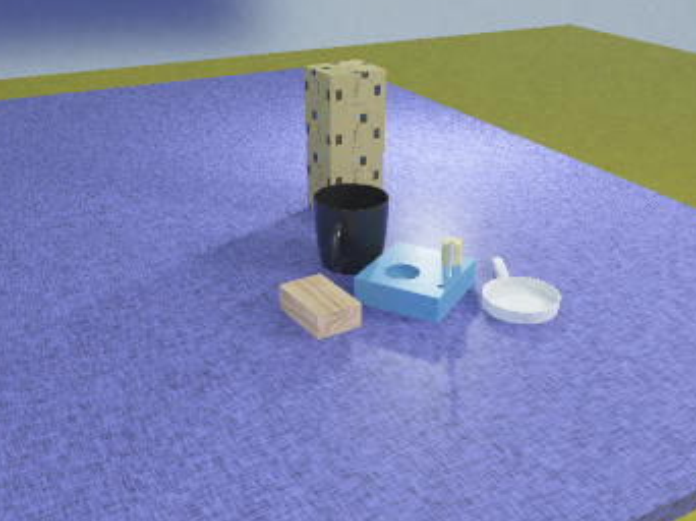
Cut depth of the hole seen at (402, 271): 9 mm
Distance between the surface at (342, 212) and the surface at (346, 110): 201 mm
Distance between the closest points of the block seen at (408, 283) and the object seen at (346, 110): 162 mm
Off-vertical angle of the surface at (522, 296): 88 deg
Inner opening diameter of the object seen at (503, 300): 88 mm
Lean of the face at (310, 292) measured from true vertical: 89 deg
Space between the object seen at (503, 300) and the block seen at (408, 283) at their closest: 23 mm
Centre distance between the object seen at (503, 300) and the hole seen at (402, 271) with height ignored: 141 mm
